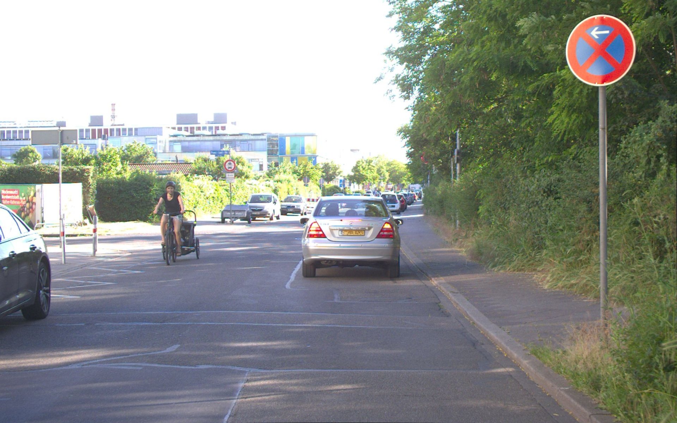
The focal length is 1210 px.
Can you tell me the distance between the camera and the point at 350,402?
8806 mm

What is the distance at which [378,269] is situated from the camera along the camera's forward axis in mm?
20724

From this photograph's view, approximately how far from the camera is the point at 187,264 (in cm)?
2584

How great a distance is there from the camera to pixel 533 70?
1834 cm

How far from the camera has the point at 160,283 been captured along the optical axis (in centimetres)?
2035

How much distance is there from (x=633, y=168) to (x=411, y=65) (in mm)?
13777

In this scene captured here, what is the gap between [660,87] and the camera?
19.5 meters

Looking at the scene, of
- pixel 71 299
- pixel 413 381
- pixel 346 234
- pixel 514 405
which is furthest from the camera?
pixel 346 234

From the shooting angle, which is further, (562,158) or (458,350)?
(562,158)

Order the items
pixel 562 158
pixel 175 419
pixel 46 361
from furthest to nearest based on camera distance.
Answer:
pixel 562 158 > pixel 46 361 > pixel 175 419

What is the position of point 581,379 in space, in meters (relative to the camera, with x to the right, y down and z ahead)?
(1.87, 1.31, 9.23)

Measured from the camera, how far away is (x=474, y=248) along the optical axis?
2984 centimetres

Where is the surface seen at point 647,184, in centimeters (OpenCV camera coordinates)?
(413, -30, 1604)

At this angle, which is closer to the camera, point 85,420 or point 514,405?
point 85,420

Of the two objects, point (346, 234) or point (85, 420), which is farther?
point (346, 234)

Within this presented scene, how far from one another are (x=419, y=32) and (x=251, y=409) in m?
21.7

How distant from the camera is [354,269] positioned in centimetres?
2075

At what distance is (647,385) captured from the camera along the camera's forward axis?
26.2 ft

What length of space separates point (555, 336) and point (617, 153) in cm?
630

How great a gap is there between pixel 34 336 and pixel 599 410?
692 cm

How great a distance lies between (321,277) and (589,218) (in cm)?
524

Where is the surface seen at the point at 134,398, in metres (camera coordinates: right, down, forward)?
(-1.48, 1.39, 8.86)

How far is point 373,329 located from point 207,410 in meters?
5.27
